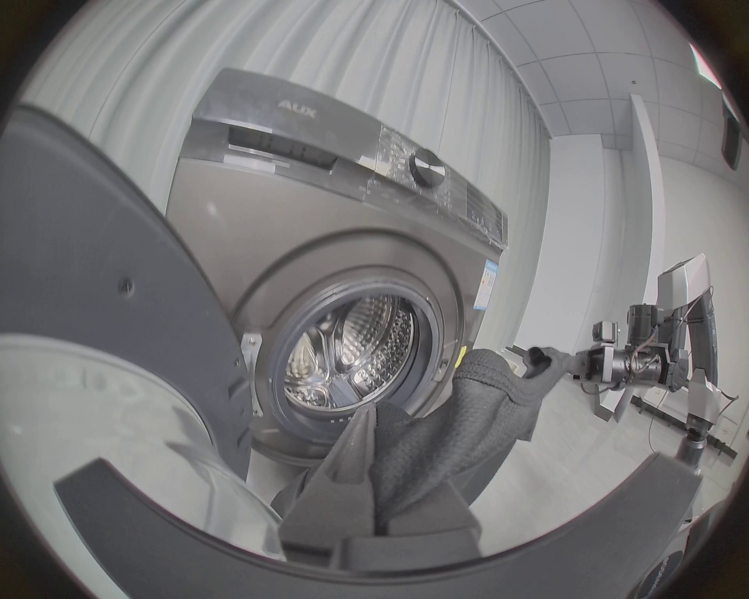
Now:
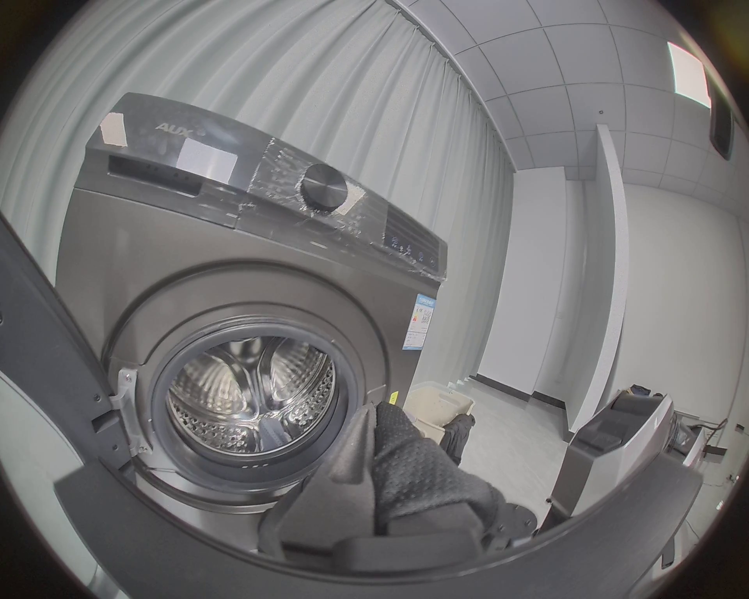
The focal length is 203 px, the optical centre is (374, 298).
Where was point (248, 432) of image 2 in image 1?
[321, 394]
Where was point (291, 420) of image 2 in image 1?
[358, 381]
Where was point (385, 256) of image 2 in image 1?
[467, 227]
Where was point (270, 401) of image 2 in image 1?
[339, 364]
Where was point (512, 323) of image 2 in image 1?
[550, 295]
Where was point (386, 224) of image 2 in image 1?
[466, 199]
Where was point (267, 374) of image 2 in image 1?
[339, 340]
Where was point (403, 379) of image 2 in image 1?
[471, 335]
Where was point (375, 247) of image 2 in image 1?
[461, 219]
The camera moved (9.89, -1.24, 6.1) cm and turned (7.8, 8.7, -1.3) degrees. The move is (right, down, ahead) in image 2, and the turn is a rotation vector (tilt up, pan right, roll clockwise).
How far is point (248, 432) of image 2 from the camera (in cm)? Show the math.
In image 1: (321, 394)
Lens distortion: too large to triangulate
Depth by eye ≈ 46.0 cm
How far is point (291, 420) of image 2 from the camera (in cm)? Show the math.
In image 1: (358, 381)
Lens distortion: too large to triangulate
Depth by eye ≈ 52.6 cm
